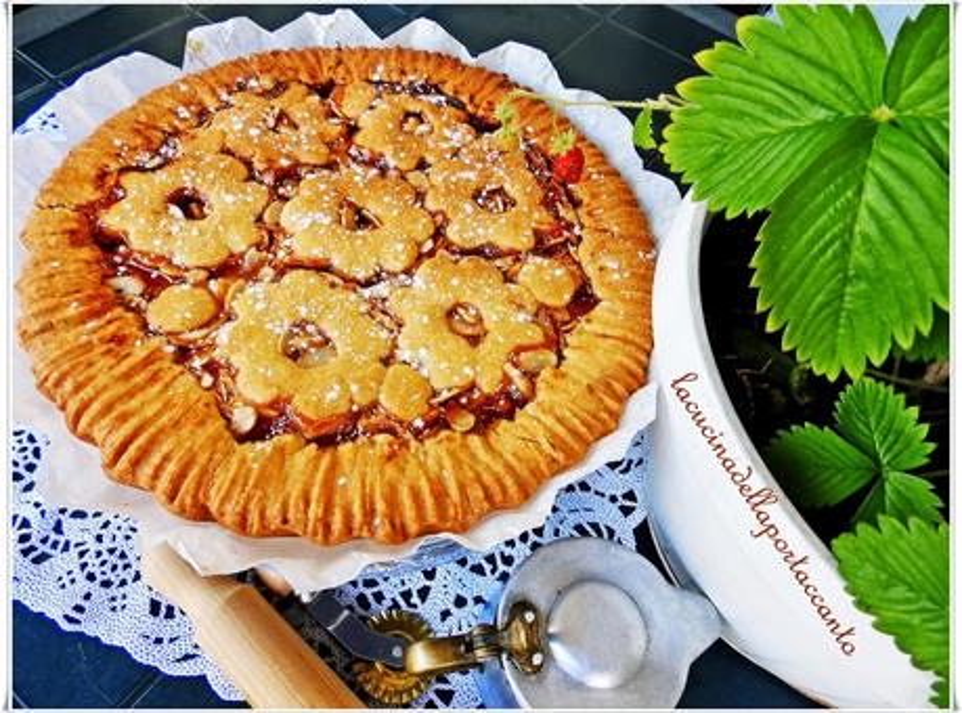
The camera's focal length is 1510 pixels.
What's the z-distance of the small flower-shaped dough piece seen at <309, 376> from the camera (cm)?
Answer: 63 centimetres
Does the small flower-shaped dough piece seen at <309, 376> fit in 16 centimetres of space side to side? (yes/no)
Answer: Yes
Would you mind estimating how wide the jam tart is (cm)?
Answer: 27 centimetres
